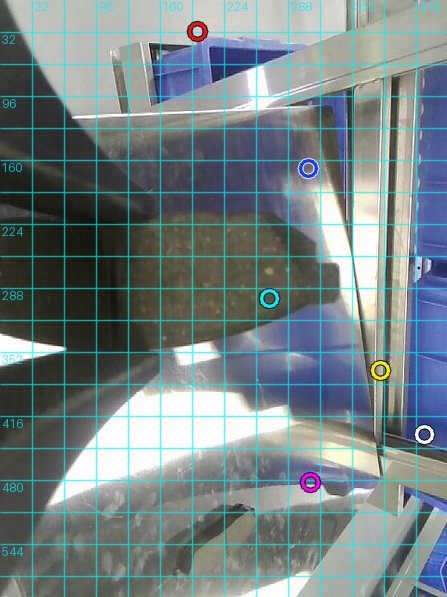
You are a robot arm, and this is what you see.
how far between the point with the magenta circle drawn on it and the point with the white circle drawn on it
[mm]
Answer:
293 millimetres
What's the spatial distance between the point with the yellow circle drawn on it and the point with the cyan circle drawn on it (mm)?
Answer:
704 millimetres
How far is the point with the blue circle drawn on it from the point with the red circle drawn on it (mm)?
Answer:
1007 millimetres
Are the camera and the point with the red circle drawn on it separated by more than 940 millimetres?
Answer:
yes
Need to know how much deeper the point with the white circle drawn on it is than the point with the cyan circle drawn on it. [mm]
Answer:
705 millimetres
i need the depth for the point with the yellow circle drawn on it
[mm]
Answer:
767 millimetres
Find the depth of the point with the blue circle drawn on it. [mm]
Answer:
600 millimetres
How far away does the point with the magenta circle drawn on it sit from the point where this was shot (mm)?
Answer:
635 millimetres
